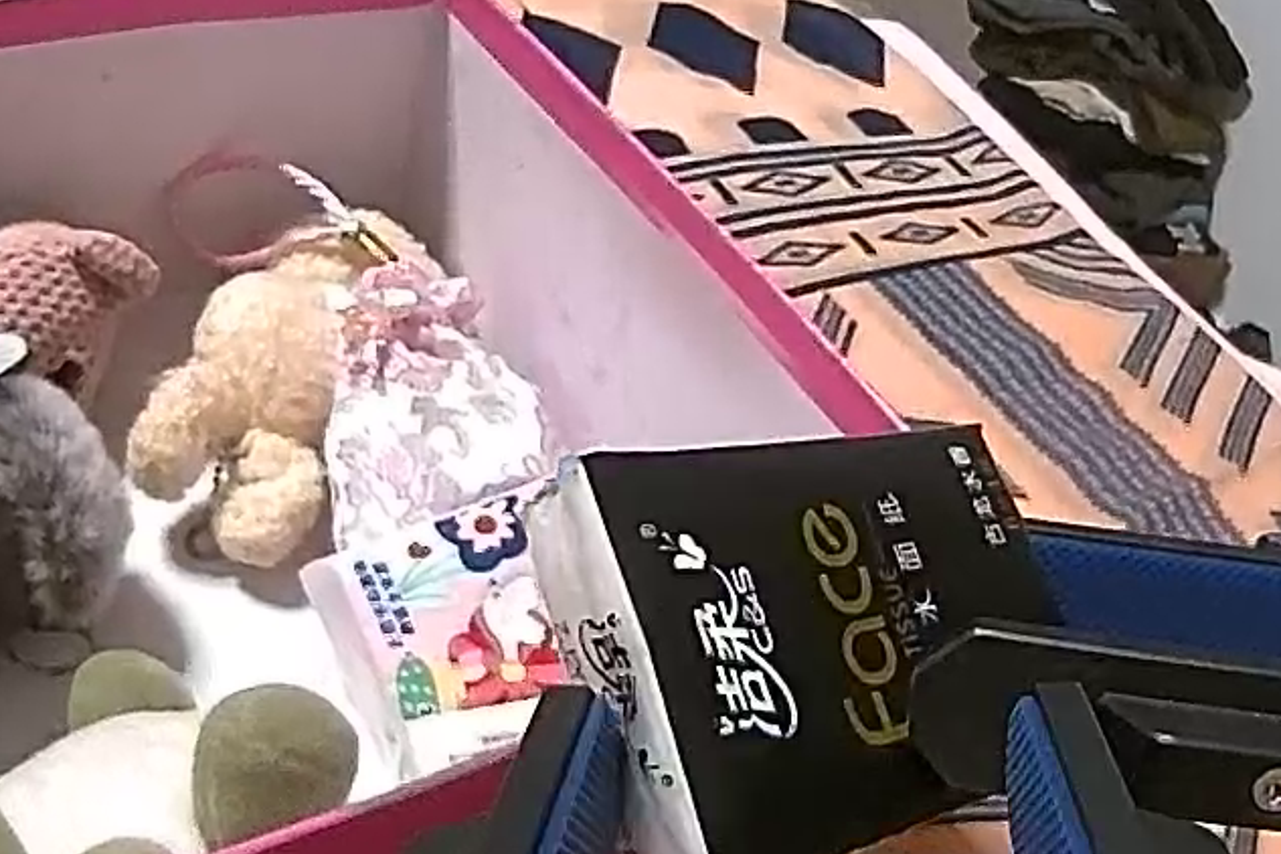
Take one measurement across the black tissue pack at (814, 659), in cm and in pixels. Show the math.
Real span ≈ 4.5 cm
Edges: (752, 443), (867, 842)
Span in the image = sqrt((867 - 752)^2 + (842 - 443)^2) = 415 px
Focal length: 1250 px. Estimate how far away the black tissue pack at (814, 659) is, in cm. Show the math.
Depth = focal length * real span / span in the image = 1250 * 4.5 / 415 = 13.6 cm
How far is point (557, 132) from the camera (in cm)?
30.7
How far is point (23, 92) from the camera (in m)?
0.268
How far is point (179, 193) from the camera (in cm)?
32.0
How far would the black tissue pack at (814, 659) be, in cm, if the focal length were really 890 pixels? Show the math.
Depth = focal length * real span / span in the image = 890 * 4.5 / 415 = 9.7 cm
